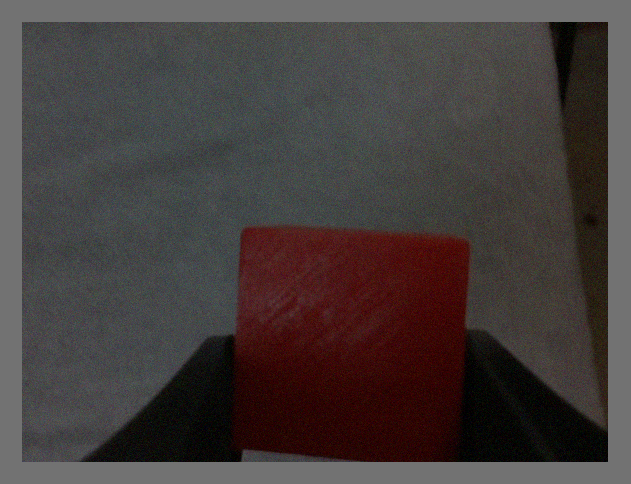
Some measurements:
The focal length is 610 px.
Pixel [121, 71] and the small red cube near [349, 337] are three hundred thirty-four millimetres apart.
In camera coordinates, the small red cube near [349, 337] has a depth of one hundred fifteen millimetres.
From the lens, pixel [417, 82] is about three hundred ninety millimetres away.
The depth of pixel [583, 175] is one thousand four millimetres.
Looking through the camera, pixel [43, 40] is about four hundred millimetres away.
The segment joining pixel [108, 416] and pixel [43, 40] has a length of two hundred forty-three millimetres.
